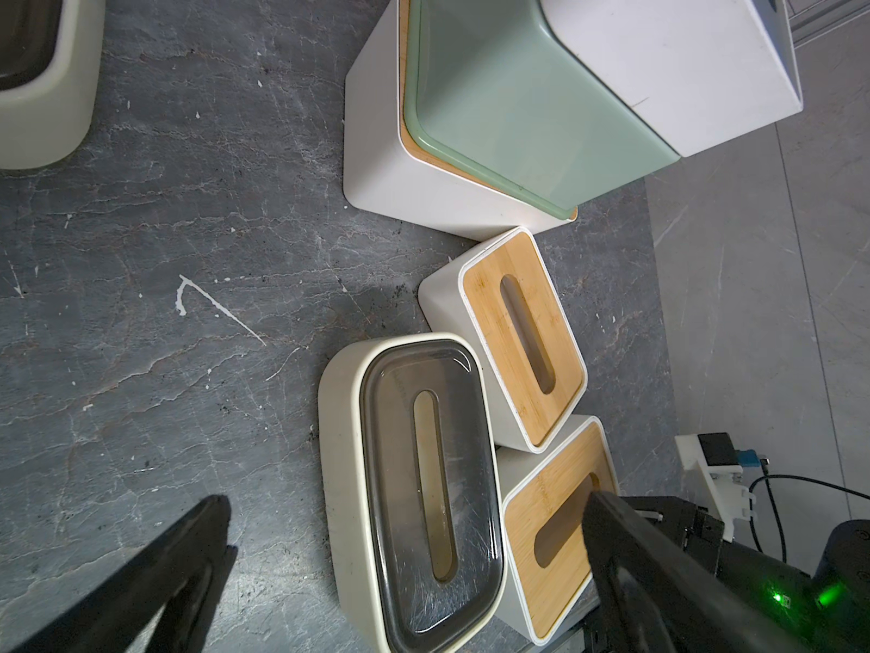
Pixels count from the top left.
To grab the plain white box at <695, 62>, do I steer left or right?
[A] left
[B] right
B

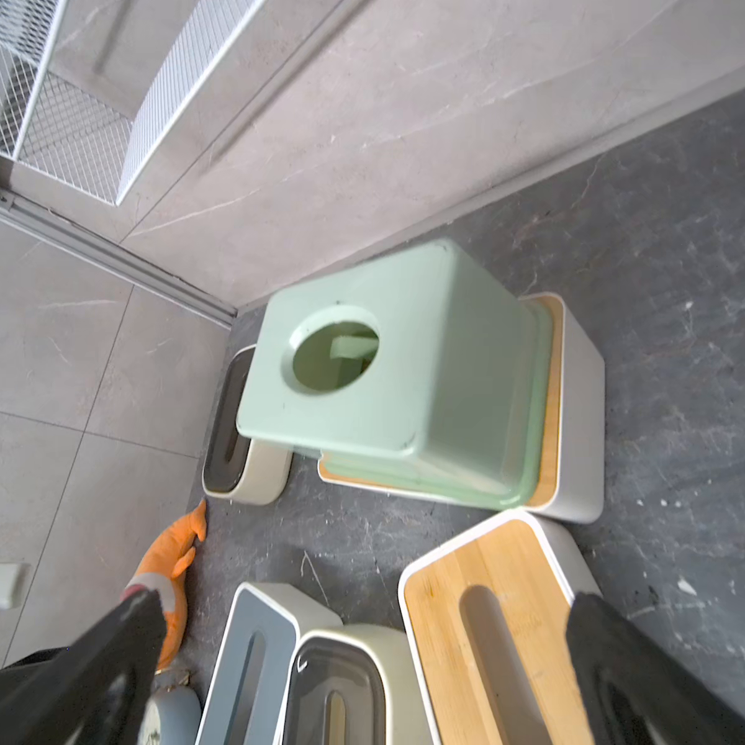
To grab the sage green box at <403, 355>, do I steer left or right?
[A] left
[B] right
B

